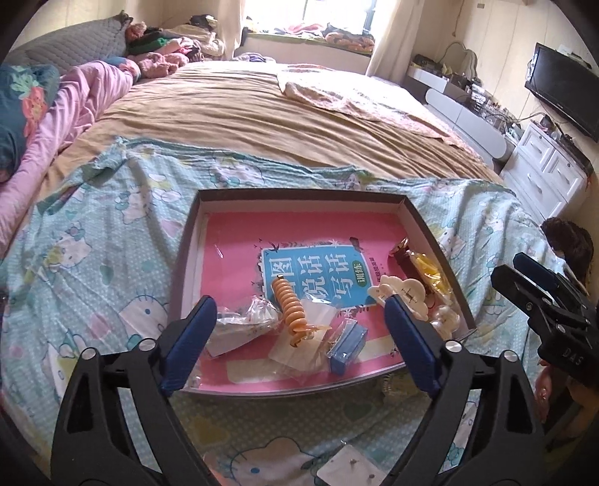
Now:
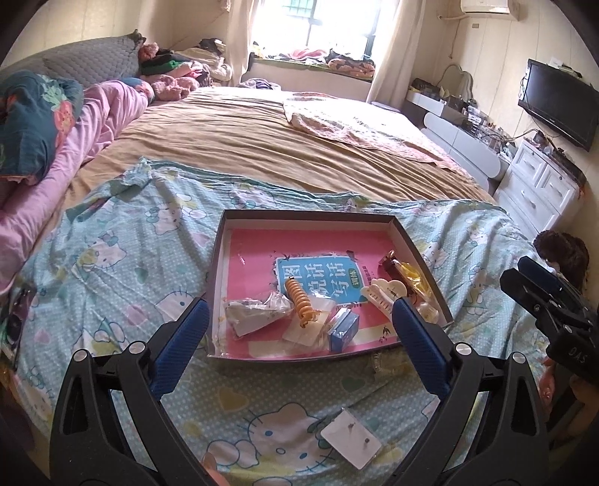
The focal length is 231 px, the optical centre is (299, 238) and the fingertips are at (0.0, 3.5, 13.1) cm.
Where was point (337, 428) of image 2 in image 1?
[337, 466]
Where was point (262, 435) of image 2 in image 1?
[247, 472]
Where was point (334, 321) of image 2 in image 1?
[336, 337]
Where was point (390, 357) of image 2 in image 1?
[404, 377]
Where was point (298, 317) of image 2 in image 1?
[287, 333]
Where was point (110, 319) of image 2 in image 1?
[73, 330]
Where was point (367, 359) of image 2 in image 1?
[375, 380]
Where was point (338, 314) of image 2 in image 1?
[340, 329]
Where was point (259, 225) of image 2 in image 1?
[242, 207]
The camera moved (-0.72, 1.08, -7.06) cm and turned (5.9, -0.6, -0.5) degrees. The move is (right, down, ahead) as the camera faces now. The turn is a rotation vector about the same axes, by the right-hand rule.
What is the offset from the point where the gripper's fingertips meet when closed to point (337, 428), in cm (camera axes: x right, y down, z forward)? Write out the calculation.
Match in image 1: (337, 466)
Lens distortion: too large to triangulate
Depth by eye ≈ 16.5 cm
Right of the camera ≈ 3.7 cm
Down from the camera ≈ 18.4 cm
Offset = (right, down, depth) - fingertips = (3.7, 18.4, 16.5) - (0.0, 3.5, 13.1) = (3.7, 14.9, 3.4) cm
Between the fingers? no
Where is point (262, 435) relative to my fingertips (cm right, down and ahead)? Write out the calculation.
Match in image 1: (247, 472)
Lens distortion: too large to triangulate
Depth by eye ≈ 16.0 cm
Right of the camera ≈ -3.5 cm
Down from the camera ≈ 19.0 cm
Offset = (right, down, depth) - fingertips = (-3.5, 19.0, 16.0) - (0.0, 3.5, 13.1) = (-3.5, 15.5, 2.9) cm
Between the fingers? no
